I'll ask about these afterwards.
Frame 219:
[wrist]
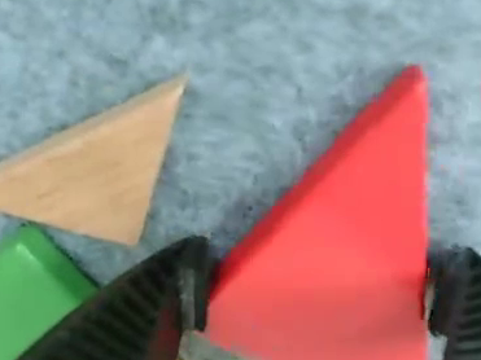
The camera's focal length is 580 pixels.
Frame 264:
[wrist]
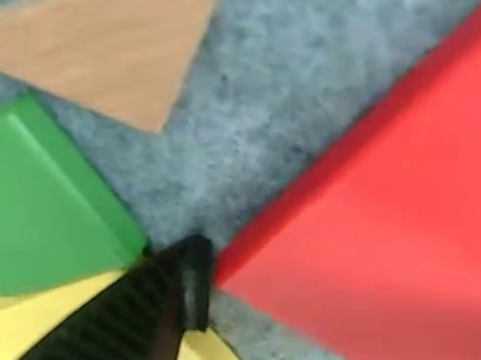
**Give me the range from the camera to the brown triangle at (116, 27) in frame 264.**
7.7cm.

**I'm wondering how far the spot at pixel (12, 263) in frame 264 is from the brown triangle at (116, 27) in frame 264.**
5.7cm.

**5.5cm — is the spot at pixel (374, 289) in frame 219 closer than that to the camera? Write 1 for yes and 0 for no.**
0

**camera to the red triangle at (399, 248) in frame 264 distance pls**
9.3cm.

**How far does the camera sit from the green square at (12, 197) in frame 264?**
10.1cm.

